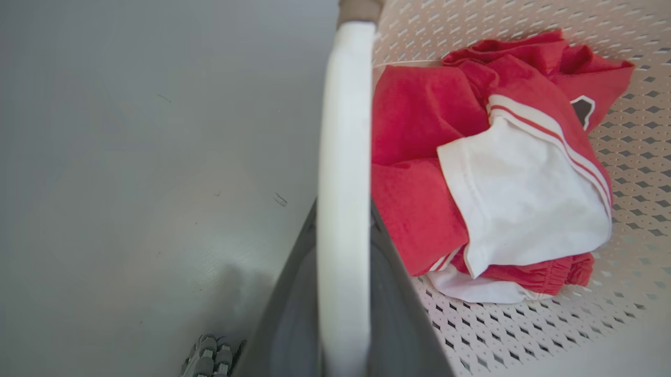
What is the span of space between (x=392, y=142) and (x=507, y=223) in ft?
0.282

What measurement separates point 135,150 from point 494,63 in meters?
0.260

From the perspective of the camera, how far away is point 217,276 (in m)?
0.211

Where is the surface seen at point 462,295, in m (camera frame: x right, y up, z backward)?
(0.093, -0.082, -0.183)

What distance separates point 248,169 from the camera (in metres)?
0.214

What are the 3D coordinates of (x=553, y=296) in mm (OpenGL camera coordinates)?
(159, -84, -179)

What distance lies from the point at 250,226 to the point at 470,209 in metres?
0.163

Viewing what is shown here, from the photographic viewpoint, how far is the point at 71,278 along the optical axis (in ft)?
0.642

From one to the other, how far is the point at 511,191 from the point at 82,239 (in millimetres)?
308

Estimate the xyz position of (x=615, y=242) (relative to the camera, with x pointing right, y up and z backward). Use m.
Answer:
(0.224, -0.049, -0.193)

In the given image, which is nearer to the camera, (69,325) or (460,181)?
(460,181)

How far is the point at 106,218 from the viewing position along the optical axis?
0.194 m

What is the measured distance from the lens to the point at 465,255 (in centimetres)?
16.9

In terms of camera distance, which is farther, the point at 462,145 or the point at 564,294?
the point at 564,294

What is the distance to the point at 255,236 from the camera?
0.714ft

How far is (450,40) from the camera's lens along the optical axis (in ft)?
0.513

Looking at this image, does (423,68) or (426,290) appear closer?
(423,68)

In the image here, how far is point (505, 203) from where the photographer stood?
15.0cm

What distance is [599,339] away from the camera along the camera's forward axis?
152 mm

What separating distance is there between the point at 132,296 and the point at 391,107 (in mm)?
242

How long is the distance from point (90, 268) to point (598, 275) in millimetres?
394
